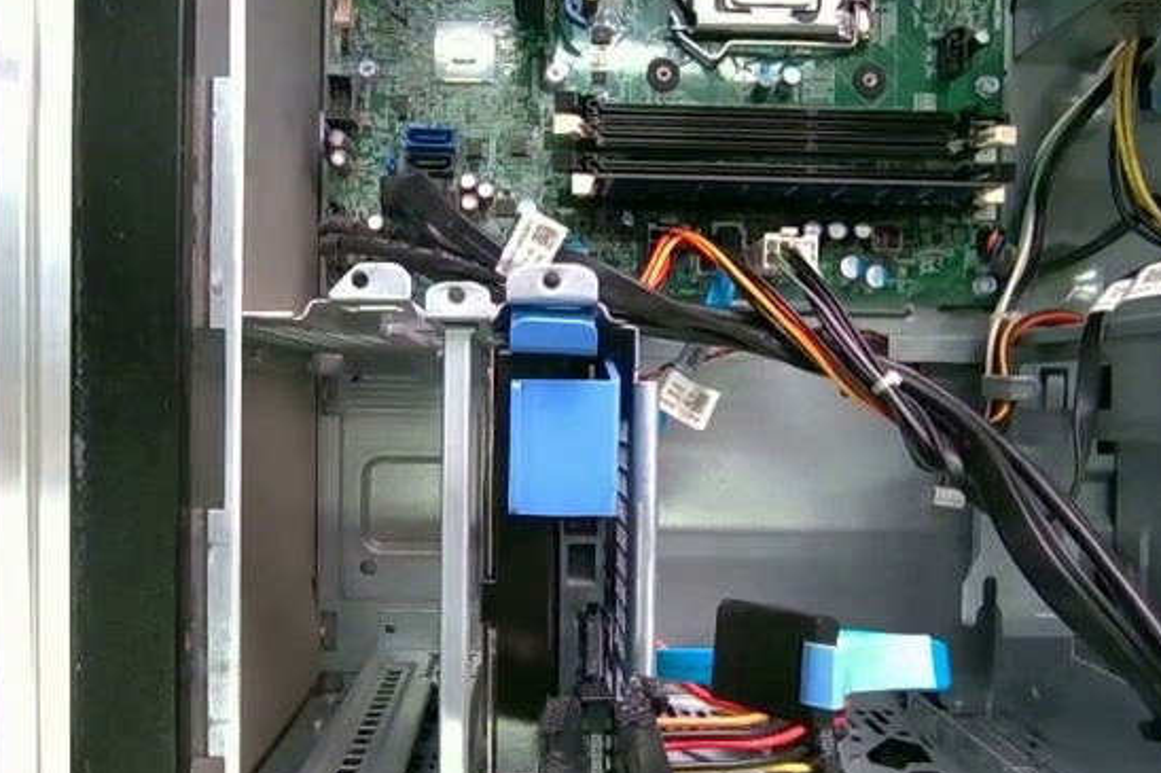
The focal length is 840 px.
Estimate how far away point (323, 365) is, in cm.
31.0
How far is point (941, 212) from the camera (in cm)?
30.3
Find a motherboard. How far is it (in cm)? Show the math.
Location: (761, 68)
Edges: (327, 98), (1003, 98)
Size in the image = 1003 − 327 = 676 px
Actual size ≈ 24.2 cm
Distance from the camera = focal length × actual size / size in the image = 840 × 24.2 / 676 = 30.1 cm
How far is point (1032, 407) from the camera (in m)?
0.271
